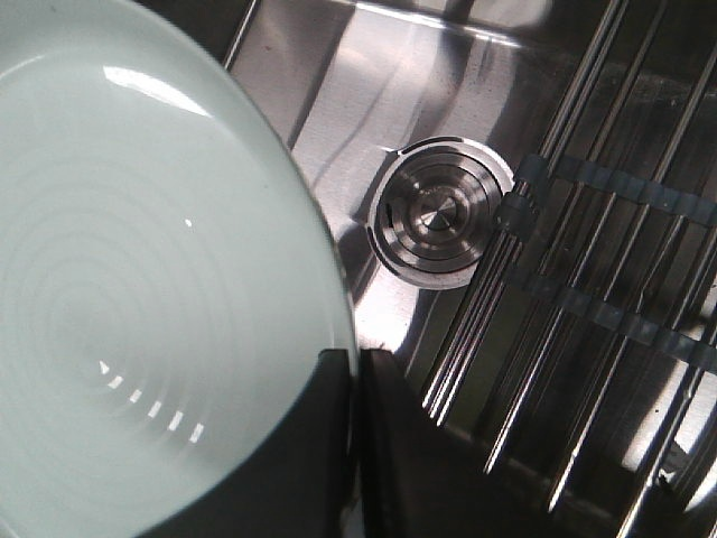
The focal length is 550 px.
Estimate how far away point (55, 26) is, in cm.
13.5
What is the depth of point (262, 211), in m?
0.130
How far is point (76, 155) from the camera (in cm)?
14.3
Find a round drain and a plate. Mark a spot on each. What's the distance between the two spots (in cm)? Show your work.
Round drain: at (441, 189), depth ≈ 49.0 cm
Plate: at (173, 294), depth ≈ 14.0 cm
Difference across the image ≈ 13.9 cm
Depth difference = 49.0 - 14.0 = 35.0 cm
Straight-line distance = √(difference across the image² + depth difference²) = √(13.9² + 35.0²) = 37.7 cm
